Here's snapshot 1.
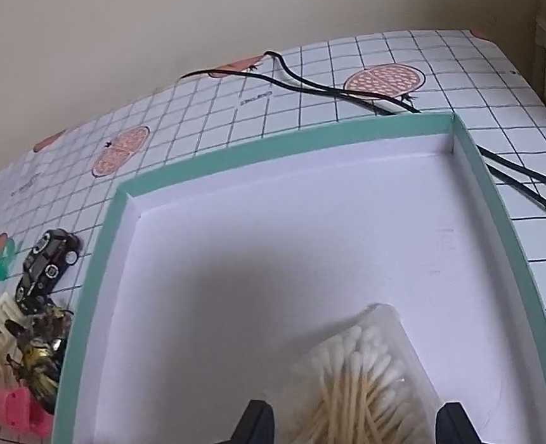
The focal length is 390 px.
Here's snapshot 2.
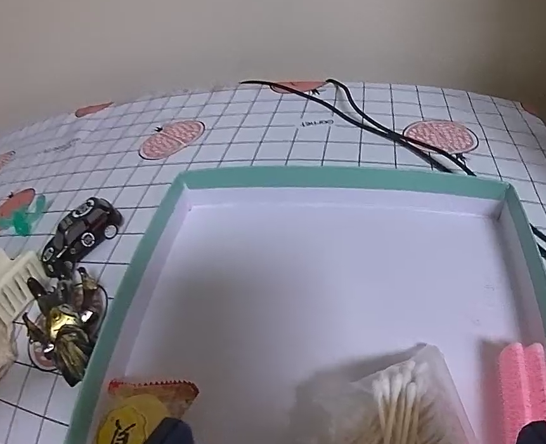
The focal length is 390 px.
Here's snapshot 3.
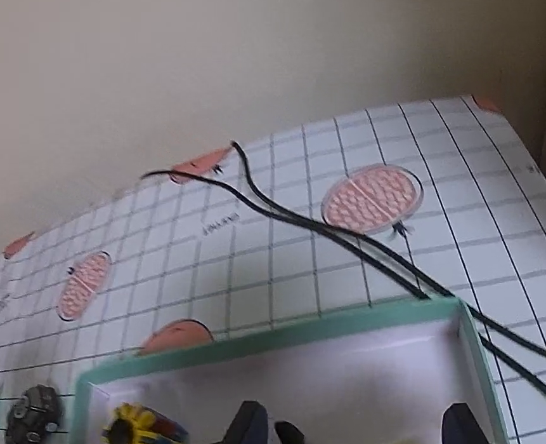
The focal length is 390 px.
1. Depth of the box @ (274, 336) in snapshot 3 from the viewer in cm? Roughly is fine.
19 cm
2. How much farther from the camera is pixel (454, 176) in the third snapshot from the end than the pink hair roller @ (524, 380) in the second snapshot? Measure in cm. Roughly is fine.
8 cm
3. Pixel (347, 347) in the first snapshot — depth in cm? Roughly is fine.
14 cm
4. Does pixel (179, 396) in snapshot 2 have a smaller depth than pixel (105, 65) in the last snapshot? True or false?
True
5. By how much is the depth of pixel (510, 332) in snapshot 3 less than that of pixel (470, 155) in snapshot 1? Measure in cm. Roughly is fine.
3 cm
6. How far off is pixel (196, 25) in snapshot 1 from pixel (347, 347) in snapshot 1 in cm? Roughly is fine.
44 cm
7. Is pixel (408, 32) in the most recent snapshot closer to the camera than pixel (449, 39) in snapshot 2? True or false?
True
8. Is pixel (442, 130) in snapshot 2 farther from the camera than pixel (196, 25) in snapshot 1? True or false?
False
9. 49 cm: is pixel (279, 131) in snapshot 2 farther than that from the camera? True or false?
False
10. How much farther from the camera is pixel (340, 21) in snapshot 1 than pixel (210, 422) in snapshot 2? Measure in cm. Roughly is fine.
25 cm
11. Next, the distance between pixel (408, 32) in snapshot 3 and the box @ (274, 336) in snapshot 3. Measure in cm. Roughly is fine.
30 cm
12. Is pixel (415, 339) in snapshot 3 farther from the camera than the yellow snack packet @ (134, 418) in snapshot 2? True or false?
True
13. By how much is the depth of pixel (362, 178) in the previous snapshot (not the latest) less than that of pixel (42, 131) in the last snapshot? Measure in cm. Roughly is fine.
14 cm
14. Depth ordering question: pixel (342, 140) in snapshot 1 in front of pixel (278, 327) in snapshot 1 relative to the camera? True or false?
False
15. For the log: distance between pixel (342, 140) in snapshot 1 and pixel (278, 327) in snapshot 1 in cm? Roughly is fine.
12 cm
